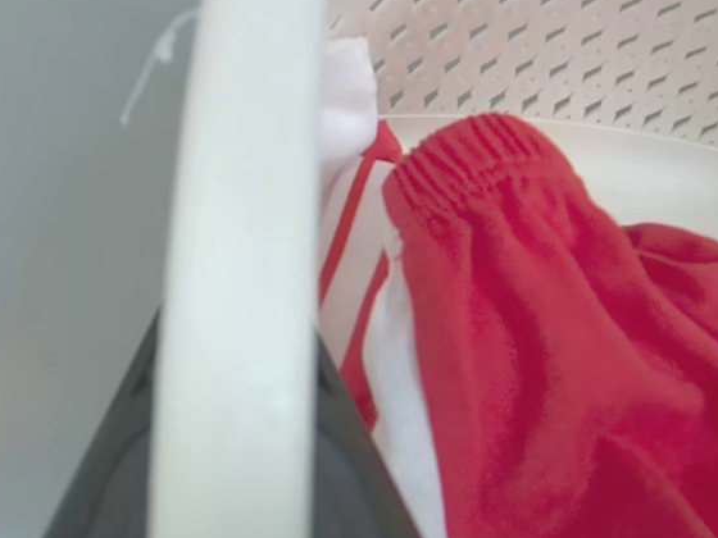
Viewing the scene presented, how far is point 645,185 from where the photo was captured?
0.267m

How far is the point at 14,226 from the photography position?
0.304 metres

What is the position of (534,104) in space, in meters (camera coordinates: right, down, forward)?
(0.061, -0.059, 0.246)

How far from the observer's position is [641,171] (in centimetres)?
26.7

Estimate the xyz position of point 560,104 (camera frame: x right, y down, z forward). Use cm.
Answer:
(7.1, -6.0, 24.9)

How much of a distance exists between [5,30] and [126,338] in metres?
0.181

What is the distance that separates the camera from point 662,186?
269mm

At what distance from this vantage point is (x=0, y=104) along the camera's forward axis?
0.305 m

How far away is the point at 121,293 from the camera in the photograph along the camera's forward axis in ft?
1.055

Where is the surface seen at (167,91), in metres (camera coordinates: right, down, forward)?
(-0.105, -0.099, 0.336)

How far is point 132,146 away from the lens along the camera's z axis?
32.9cm

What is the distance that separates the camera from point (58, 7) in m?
0.318

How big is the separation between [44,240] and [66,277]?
2.3 centimetres

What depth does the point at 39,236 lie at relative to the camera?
0.308 m
